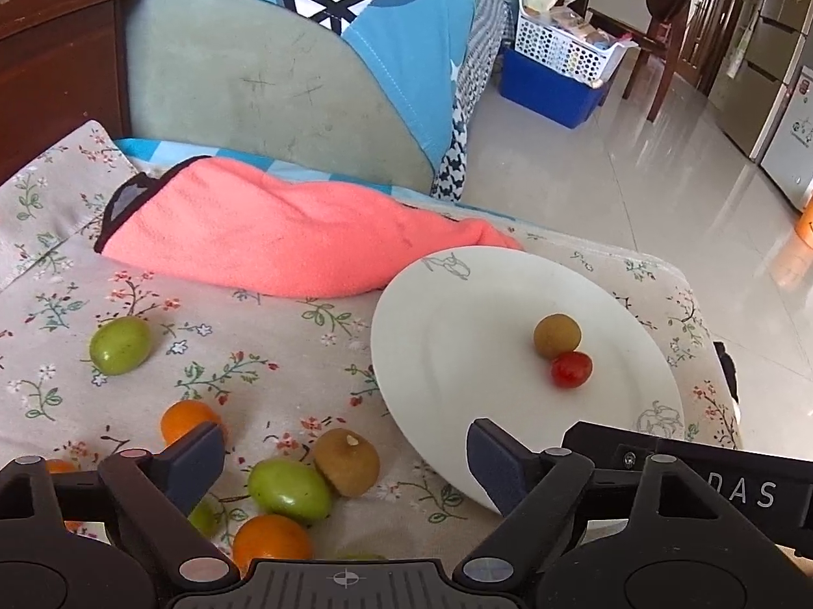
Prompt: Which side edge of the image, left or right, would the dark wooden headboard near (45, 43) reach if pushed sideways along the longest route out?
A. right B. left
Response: A.

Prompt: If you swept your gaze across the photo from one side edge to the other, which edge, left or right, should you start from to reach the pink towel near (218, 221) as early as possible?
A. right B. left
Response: B.

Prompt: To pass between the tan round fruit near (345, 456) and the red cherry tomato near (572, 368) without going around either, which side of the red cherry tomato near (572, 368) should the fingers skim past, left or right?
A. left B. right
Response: A.

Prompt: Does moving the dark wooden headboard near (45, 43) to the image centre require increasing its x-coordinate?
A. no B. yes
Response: B.

